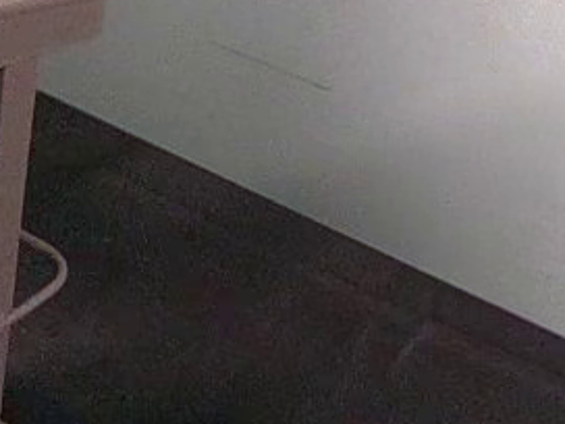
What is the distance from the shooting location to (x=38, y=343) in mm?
322

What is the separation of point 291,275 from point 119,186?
100 mm

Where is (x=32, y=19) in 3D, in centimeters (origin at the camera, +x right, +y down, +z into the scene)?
(-4.7, -3.7, 15.8)

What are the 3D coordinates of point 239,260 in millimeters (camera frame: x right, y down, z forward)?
(-19, 23, 397)

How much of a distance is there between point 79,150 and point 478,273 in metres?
0.435

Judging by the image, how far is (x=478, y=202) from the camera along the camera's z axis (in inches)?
28.34

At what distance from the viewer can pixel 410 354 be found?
368 mm

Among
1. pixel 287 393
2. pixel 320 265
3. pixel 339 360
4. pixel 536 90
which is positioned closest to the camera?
pixel 287 393

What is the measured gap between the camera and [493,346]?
0.385 meters

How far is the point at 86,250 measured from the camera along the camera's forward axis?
0.372 meters

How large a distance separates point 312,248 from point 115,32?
0.462 m

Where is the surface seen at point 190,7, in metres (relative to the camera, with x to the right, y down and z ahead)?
(-0.084, -0.189, 0.758)

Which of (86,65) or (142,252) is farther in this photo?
(86,65)

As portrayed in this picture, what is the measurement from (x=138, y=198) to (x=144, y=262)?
5.0cm

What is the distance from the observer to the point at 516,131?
0.678 metres

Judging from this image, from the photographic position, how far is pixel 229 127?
31.27 inches

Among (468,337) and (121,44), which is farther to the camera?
(121,44)

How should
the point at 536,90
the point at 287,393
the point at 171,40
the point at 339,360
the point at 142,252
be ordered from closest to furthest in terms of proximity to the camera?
the point at 287,393, the point at 339,360, the point at 142,252, the point at 536,90, the point at 171,40

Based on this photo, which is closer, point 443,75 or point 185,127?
point 443,75

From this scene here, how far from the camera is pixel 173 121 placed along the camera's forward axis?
0.818m

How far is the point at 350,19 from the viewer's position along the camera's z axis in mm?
699

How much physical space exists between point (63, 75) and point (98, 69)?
0.045 meters

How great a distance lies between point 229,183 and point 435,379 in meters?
0.162
